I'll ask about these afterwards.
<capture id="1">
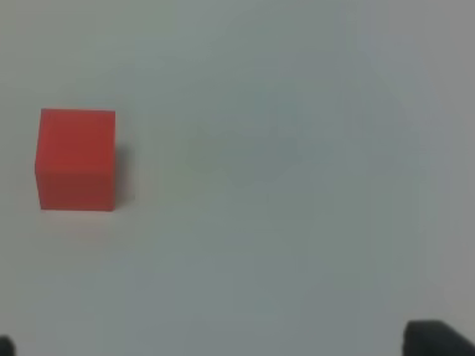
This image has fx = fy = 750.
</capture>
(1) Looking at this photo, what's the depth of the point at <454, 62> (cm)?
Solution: 52.0
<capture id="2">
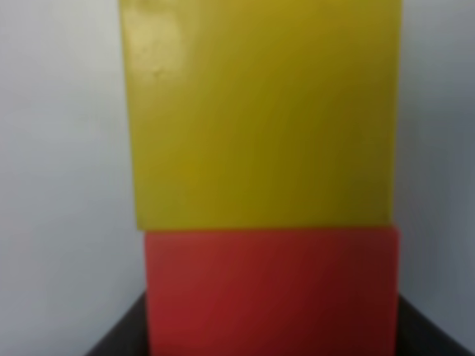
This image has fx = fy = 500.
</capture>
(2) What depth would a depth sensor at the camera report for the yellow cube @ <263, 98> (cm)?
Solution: 7.4
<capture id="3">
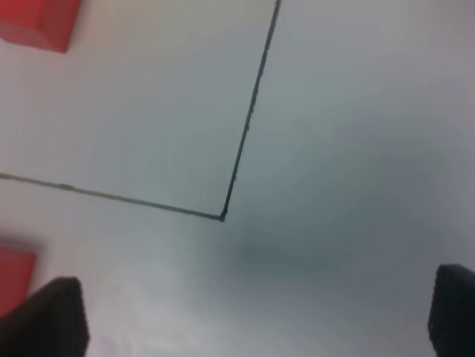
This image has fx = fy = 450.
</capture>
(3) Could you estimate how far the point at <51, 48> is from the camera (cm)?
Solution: 27.4
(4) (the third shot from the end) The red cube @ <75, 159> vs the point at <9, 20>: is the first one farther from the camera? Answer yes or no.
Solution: No.
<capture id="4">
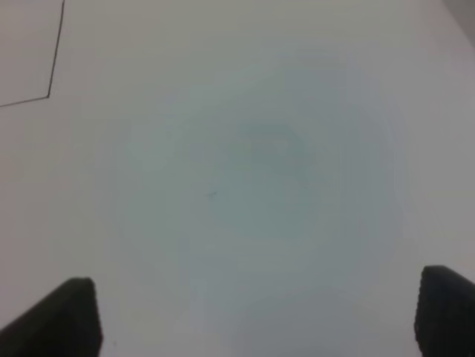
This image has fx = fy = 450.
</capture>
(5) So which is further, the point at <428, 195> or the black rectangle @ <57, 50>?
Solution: black rectangle @ <57, 50>
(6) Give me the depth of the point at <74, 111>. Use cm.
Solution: 50.6
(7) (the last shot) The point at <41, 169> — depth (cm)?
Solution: 45.8
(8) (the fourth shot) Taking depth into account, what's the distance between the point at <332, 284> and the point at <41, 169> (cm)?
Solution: 30.5
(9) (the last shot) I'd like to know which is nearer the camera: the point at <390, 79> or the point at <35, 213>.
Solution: point at <35, 213>
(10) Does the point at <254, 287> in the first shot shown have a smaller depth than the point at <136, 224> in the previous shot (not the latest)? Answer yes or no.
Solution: No.
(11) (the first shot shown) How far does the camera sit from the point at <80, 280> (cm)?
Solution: 38.1
